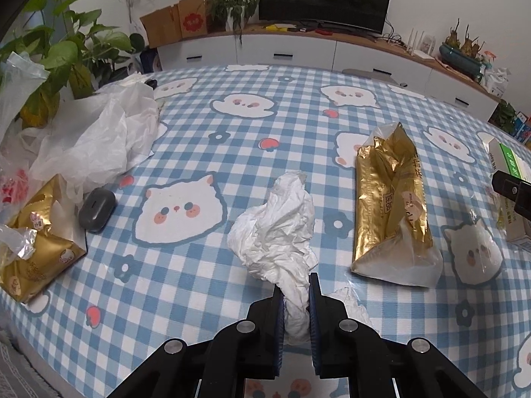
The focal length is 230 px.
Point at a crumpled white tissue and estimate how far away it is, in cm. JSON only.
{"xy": [277, 229], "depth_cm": 11.7}
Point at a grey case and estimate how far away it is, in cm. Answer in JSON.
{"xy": [98, 209], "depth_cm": 18.9}
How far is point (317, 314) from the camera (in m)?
0.088
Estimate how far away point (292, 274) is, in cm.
11.0
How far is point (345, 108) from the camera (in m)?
0.326
